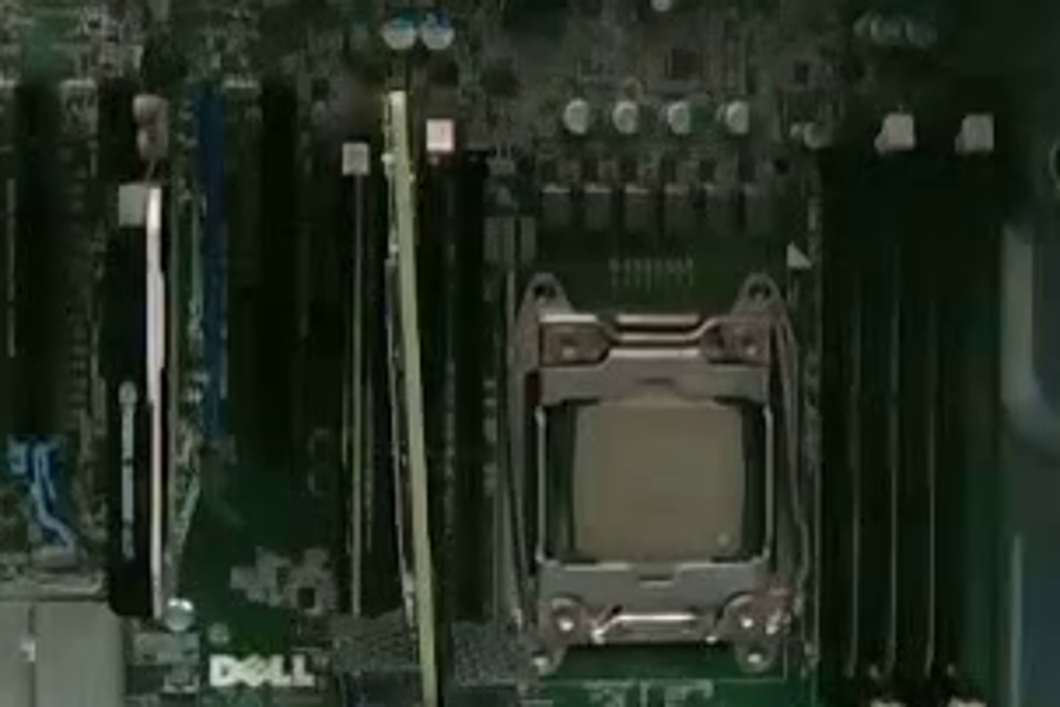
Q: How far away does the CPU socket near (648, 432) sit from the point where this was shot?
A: 349 millimeters.
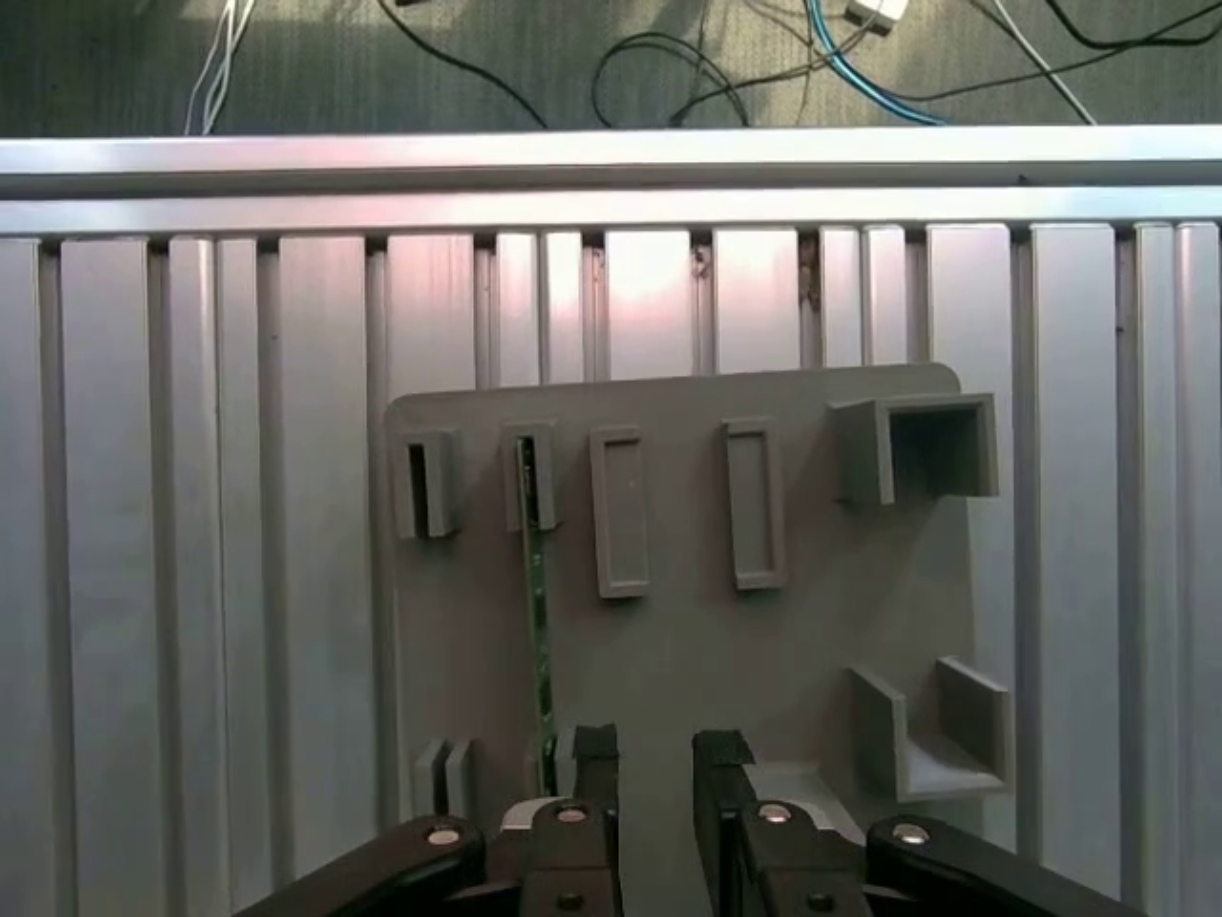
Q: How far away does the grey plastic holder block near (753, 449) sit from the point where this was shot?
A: 261 millimeters.
